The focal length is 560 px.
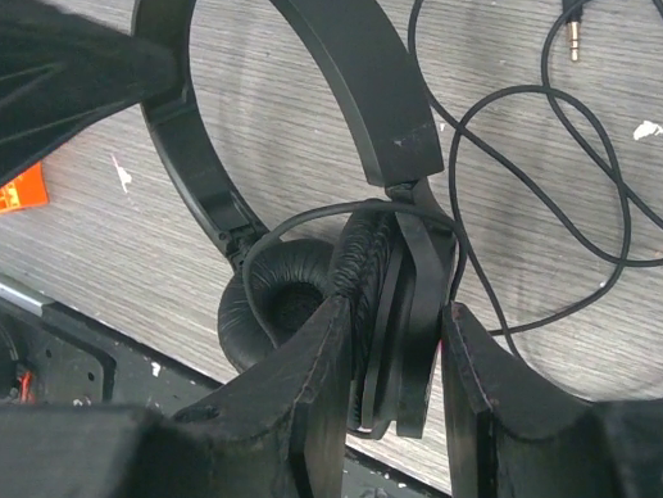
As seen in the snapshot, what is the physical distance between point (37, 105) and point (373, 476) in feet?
0.76

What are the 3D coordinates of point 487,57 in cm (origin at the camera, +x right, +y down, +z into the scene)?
(6.5, -8.0, 22.3)

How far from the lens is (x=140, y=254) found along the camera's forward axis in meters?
0.35

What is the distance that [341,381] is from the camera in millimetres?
111

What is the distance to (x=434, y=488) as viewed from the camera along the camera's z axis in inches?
10.87

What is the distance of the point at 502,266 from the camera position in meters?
0.24

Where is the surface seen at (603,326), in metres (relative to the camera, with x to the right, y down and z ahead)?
(0.114, 0.033, 0.219)

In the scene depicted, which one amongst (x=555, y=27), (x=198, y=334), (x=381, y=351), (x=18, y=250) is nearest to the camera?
(x=381, y=351)

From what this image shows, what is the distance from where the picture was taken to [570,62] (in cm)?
20.6

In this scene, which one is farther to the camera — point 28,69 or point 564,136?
point 564,136

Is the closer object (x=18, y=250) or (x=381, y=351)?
(x=381, y=351)

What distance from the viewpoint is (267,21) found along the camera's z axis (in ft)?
0.90

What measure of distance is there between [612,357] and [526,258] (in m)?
0.06

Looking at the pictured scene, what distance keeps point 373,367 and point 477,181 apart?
12.3cm

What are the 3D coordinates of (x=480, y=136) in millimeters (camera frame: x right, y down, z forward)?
(64, -48, 231)

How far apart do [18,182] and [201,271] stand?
0.14 meters

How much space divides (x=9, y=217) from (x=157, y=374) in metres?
0.15

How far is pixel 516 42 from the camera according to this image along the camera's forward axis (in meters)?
0.22

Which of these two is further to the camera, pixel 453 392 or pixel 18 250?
pixel 18 250

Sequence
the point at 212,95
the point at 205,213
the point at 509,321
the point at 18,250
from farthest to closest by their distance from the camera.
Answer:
the point at 18,250 → the point at 212,95 → the point at 205,213 → the point at 509,321

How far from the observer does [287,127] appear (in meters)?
0.28

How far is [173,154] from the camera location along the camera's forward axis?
26.1cm
